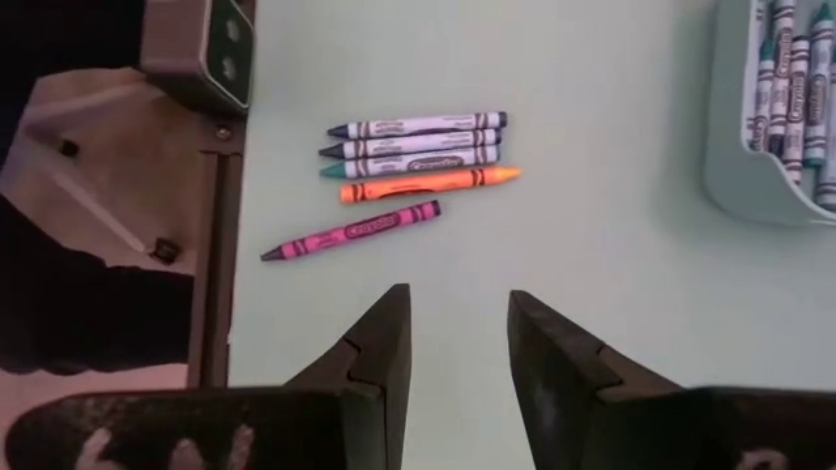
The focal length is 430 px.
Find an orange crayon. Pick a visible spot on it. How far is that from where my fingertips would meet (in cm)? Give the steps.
Where the fingertips would meet: pixel (468, 308), depth ~ 10.9 cm
Orange crayon: pixel (465, 178), depth ~ 21.3 cm
Ahead = object depth - fingertip depth = 21.3 - 10.9 = 10.4 cm
Right of the fingertips ~ 0.9 cm
Down from the fingertips ~ -4.8 cm
Straight-line distance = sqrt(ahead**2 + right**2 + down**2) = sqrt(10.4**2 + 0.9**2 + (-4.8)**2) = 11.5 cm
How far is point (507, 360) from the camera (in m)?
0.213
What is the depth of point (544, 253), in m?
0.219
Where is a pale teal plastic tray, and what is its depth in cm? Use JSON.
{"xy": [753, 189], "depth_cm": 19.1}
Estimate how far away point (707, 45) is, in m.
0.231
